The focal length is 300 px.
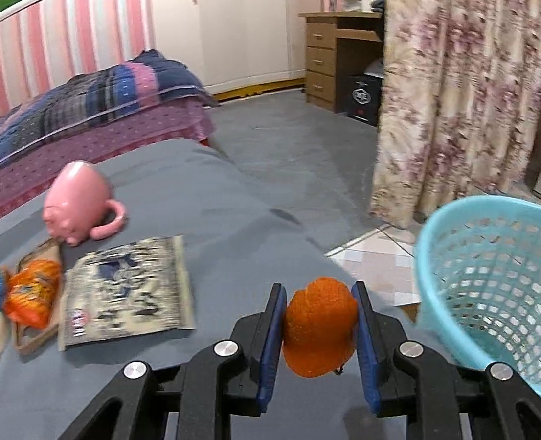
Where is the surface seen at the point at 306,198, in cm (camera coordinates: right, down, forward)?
(14.4, -8.6, 119.5)

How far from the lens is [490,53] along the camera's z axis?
62.3 centimetres

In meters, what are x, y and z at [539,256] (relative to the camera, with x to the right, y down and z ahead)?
(0.321, 0.046, 0.255)

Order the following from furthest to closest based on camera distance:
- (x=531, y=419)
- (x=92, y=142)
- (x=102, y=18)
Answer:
(x=102, y=18), (x=92, y=142), (x=531, y=419)

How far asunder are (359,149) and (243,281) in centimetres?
144.1

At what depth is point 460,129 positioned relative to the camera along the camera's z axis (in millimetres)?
769

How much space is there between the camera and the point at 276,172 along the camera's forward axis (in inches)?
54.71

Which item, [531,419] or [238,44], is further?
[238,44]

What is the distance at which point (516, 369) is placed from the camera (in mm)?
284

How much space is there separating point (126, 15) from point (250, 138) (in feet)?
6.472

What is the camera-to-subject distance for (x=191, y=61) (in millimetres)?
2186

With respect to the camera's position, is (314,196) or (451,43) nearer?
(451,43)

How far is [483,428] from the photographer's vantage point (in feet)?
0.147

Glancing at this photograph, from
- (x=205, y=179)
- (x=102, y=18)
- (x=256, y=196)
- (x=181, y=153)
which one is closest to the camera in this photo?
(x=256, y=196)

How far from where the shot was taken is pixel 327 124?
6.026 ft

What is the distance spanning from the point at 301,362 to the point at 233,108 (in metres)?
2.367

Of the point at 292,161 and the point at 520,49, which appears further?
the point at 292,161

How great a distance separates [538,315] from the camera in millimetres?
260

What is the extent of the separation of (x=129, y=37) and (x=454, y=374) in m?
3.186

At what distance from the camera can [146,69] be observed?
1.151 m

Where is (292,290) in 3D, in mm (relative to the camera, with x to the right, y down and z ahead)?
(16, 53, 222)

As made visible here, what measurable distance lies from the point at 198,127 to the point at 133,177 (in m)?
0.802

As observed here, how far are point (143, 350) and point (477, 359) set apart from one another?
0.729 ft
